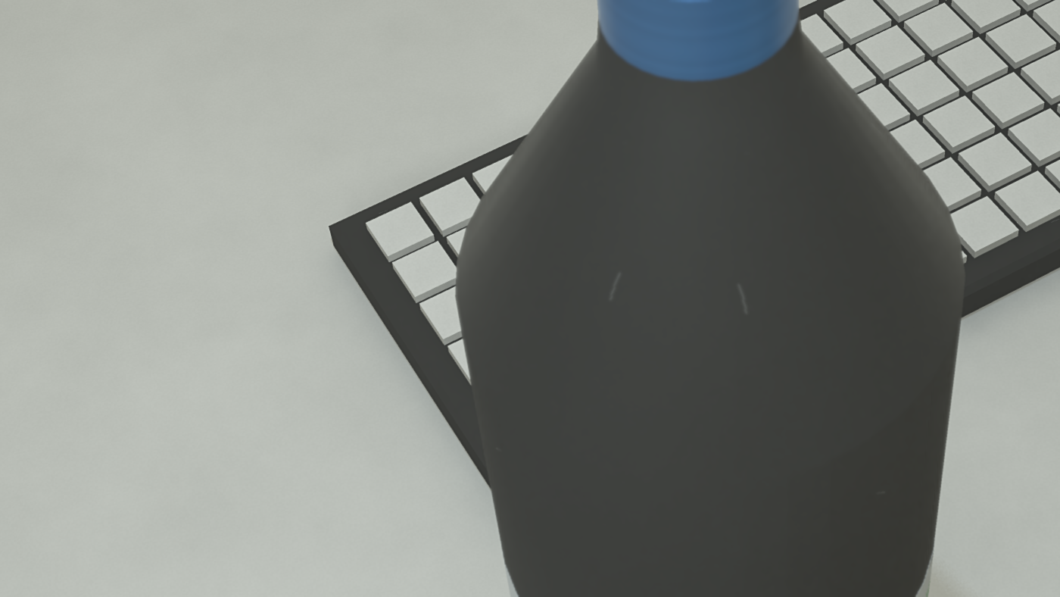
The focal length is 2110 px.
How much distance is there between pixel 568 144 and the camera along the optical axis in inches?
13.06

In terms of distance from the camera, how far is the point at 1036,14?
2.281 ft

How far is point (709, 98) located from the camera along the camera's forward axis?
0.311 metres

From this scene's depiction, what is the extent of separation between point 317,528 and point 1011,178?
239 mm

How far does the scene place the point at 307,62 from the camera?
28.93 inches

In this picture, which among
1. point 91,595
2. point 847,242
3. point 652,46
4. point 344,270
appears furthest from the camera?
point 344,270

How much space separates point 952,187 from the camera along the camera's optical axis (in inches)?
25.70

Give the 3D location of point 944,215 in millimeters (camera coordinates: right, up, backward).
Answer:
(71, 14, -363)

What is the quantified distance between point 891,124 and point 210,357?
227 millimetres

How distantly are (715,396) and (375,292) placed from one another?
12.94 inches

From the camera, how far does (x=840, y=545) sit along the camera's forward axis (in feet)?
1.195

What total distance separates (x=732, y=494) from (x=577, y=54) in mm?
401

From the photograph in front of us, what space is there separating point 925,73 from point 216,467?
25.9 cm

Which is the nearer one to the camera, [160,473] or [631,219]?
[631,219]

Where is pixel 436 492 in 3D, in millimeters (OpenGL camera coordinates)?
(-27, -57, -620)

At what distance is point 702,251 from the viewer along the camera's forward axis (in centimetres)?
32.3

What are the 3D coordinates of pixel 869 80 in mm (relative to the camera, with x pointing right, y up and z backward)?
(110, 70, -683)

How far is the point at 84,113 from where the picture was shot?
729 millimetres

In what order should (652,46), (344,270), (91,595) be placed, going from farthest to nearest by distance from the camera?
1. (344,270)
2. (91,595)
3. (652,46)

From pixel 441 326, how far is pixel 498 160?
0.230 feet

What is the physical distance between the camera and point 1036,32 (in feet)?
2.264

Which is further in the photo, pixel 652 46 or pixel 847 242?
pixel 847 242
